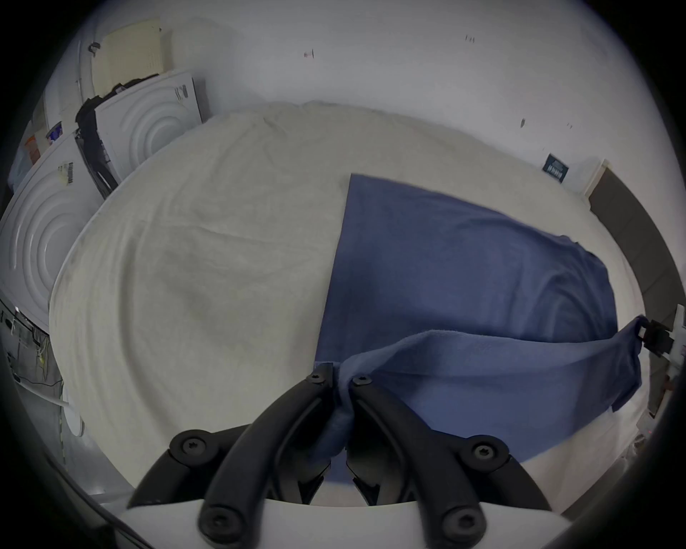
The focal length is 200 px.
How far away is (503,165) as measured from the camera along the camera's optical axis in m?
0.449

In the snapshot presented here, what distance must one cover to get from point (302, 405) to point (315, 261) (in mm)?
144

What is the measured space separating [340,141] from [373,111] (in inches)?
17.63

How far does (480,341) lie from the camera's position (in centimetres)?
14.2

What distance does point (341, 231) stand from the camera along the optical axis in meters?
0.218

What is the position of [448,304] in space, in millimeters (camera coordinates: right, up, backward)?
(101, -28, -177)

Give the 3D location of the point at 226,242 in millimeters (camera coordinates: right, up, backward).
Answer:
(-131, 38, -204)

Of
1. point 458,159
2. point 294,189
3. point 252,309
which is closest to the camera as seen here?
point 252,309

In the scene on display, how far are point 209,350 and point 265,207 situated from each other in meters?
0.179

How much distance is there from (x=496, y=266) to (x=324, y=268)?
207 mm

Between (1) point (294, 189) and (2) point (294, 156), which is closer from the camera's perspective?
(1) point (294, 189)

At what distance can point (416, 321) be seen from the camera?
0.543 ft

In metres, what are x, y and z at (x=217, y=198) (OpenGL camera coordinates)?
(-0.185, 0.112, -0.248)

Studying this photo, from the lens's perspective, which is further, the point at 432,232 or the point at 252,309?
the point at 432,232

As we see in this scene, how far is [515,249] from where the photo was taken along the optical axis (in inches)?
8.67

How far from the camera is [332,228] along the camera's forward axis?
0.220 m

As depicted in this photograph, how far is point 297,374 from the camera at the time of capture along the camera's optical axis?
13.9 centimetres

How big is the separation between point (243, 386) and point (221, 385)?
2.0 cm

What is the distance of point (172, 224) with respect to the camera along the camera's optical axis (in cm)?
21.9

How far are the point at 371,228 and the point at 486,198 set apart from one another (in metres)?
0.256

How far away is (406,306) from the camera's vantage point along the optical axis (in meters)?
0.174

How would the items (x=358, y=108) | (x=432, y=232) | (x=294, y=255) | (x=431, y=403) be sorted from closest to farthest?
(x=431, y=403)
(x=294, y=255)
(x=432, y=232)
(x=358, y=108)

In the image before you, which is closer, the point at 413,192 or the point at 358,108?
the point at 413,192
